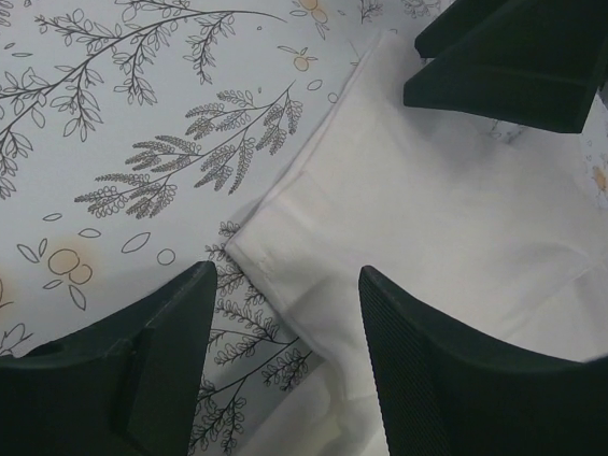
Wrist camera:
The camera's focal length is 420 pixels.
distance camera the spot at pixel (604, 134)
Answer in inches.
14.6 in
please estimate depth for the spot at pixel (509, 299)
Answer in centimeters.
23.2 cm
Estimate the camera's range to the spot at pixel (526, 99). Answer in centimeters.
19.4 cm
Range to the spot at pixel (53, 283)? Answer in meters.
0.126 m
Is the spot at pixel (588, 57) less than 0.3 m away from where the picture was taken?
yes
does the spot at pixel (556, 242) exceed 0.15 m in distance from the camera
yes
